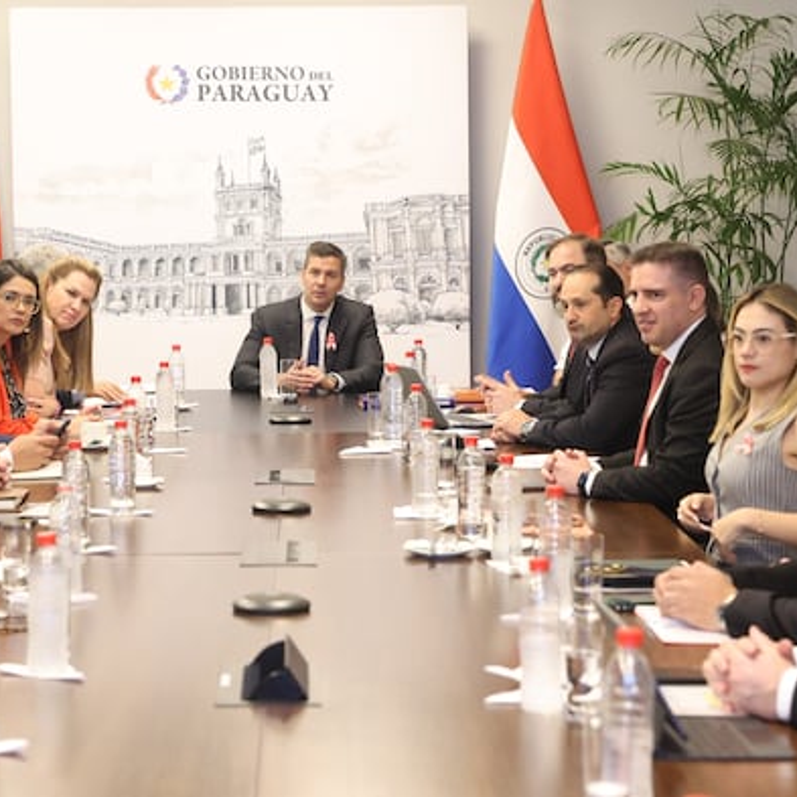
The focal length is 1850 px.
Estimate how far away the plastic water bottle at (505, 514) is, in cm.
412.3
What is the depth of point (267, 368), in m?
8.641
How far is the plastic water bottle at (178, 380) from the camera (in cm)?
925.0
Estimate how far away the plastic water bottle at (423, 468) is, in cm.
485.9
